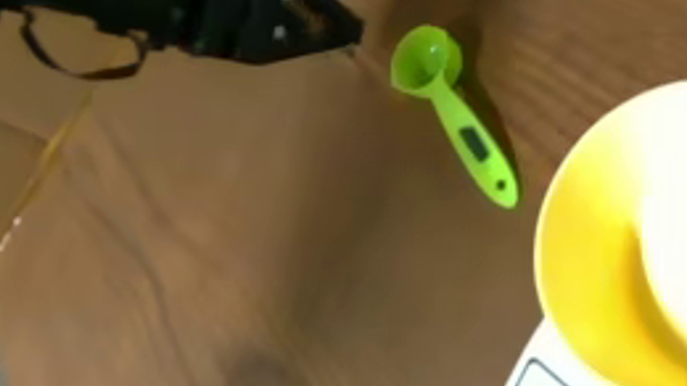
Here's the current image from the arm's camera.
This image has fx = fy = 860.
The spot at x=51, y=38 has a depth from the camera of 960 mm.
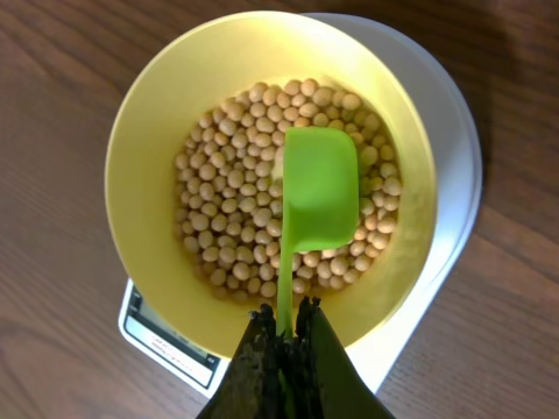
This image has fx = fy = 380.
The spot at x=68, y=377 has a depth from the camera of 285 mm.
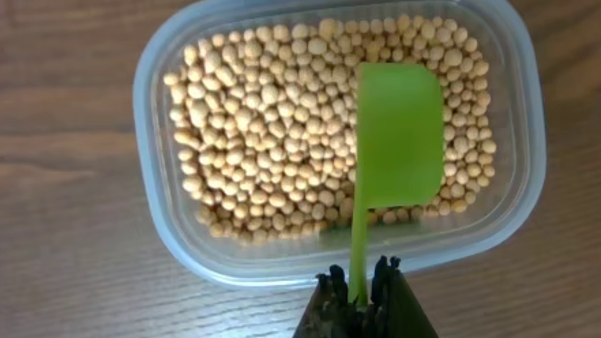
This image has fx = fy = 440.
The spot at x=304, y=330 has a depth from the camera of 78 mm.
